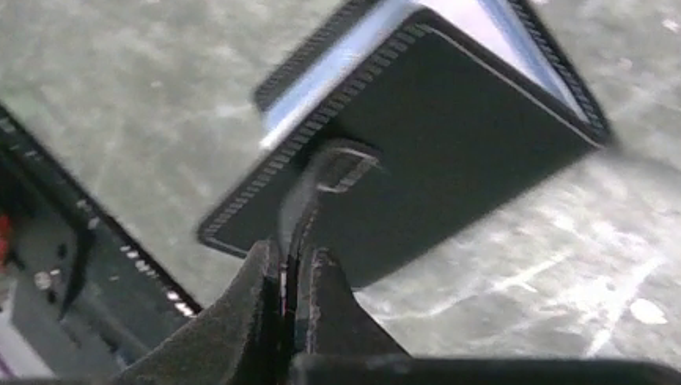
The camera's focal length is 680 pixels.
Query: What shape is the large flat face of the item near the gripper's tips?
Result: It is roughly rectangular.
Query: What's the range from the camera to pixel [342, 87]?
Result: 16.6 centimeters, roughly.
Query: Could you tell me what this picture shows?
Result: A dark gripper is at a black, wallet-like folded item with stitched edges and a small strap, above a mottled grey-green surface, with some dark equipment at the left.
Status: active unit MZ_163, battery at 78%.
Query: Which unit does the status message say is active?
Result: The active unit is MZ_163.
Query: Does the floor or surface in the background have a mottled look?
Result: Yes, it's mottled.
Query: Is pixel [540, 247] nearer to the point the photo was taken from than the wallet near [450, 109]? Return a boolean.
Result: False
